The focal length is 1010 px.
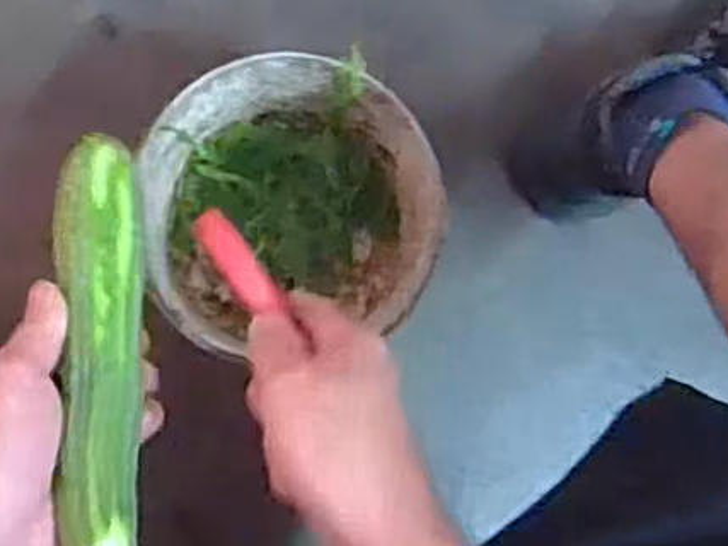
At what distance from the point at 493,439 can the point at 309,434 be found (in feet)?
1.64

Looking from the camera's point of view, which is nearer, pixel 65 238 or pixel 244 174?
pixel 65 238

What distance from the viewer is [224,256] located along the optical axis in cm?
46.3

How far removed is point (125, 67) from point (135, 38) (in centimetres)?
2.5

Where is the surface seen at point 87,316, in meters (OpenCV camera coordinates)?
(-0.129, 0.020, 0.473)

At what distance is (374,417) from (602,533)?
4.31 inches

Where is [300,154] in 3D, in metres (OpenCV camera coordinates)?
(-0.050, -0.093, 0.794)

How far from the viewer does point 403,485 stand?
14.97 inches

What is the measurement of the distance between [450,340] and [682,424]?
37.1 centimetres

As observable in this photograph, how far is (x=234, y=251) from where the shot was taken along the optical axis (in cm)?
46.4

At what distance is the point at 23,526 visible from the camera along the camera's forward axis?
414 millimetres

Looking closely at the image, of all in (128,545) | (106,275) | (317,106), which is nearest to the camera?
(128,545)

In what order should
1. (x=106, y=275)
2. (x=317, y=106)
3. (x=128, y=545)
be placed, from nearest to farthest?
(x=128, y=545), (x=106, y=275), (x=317, y=106)

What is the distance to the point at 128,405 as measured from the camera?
45.8 cm

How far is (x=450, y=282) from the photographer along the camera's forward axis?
0.82 m

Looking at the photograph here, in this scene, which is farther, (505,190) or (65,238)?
(505,190)

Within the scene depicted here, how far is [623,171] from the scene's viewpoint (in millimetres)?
743

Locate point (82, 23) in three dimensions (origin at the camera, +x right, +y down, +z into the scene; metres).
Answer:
(-0.224, -0.199, 0.808)

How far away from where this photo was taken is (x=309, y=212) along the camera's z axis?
0.80 metres

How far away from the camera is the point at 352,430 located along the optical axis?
0.39 meters

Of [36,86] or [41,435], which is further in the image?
[36,86]

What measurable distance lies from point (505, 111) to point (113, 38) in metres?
0.32

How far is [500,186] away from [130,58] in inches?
12.47
